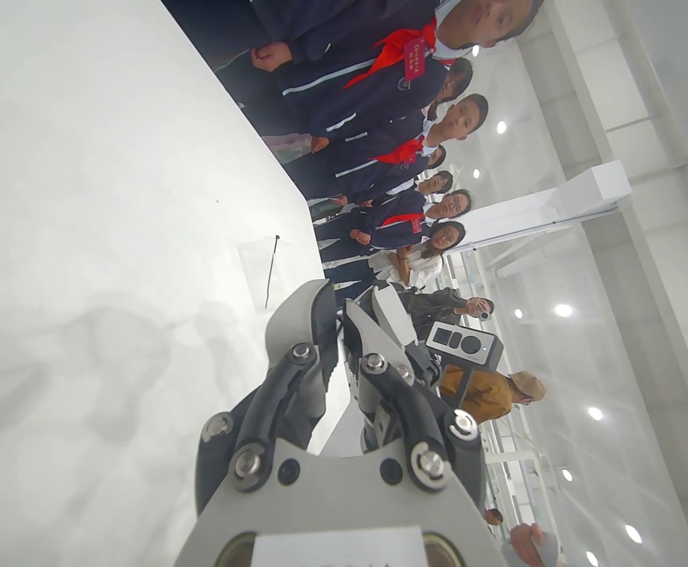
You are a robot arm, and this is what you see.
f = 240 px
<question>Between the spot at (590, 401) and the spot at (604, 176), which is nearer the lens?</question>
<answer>Looks like the spot at (604, 176).</answer>
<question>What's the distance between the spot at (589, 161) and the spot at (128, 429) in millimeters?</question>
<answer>About 3509 mm, straight-line.</answer>
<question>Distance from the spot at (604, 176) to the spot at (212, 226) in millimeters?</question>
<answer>It's about 2802 mm.</answer>
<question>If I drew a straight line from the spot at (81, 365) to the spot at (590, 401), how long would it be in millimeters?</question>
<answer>It comes to 4231 mm.</answer>
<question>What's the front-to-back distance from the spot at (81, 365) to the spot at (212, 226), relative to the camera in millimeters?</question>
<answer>The spot at (212, 226) sits 141 mm further back.</answer>
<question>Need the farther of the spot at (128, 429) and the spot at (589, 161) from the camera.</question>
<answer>The spot at (589, 161) is the farther one.</answer>
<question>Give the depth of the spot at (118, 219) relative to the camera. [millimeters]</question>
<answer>Depth: 167 mm.</answer>
